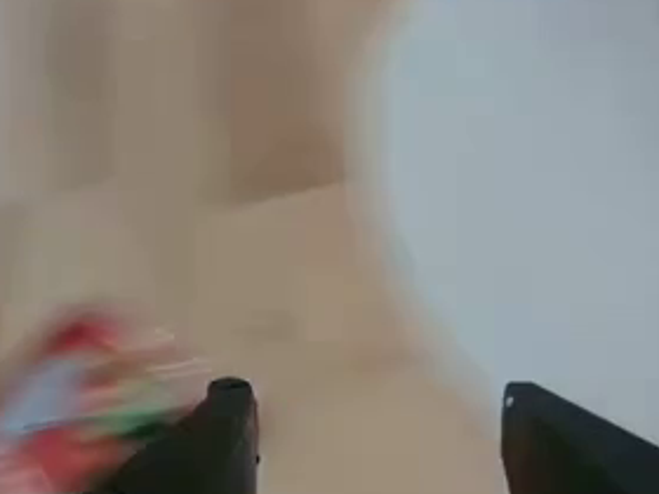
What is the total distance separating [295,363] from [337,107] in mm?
102

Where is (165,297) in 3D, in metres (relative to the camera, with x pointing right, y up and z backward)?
(-0.049, -0.015, -0.229)

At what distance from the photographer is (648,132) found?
0.238m

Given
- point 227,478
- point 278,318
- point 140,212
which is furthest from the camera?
point 140,212

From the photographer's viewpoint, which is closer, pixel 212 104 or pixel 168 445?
pixel 168 445

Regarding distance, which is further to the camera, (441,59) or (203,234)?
(441,59)

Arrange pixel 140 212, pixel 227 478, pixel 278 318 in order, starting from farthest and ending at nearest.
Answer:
1. pixel 140 212
2. pixel 278 318
3. pixel 227 478

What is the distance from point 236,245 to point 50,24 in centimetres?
15.9

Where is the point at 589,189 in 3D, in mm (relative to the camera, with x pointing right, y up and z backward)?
(76, 17, -227)

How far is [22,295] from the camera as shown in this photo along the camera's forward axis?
0.238m

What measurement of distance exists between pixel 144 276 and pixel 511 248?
11.0cm

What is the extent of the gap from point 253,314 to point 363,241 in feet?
0.130

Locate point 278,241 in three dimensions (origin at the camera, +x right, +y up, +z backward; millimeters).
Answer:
(-16, 2, -235)

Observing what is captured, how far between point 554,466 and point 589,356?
4.45 inches

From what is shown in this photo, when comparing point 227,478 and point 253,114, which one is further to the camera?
point 253,114

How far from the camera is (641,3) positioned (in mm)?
276

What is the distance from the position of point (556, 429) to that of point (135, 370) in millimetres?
149

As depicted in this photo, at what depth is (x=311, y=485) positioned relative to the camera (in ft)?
0.601

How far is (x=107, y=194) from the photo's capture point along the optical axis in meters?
0.260

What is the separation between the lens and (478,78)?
265 mm

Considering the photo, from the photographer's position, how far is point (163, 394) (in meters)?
0.206

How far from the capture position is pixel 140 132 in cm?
27.7

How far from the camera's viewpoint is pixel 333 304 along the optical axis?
21.7cm
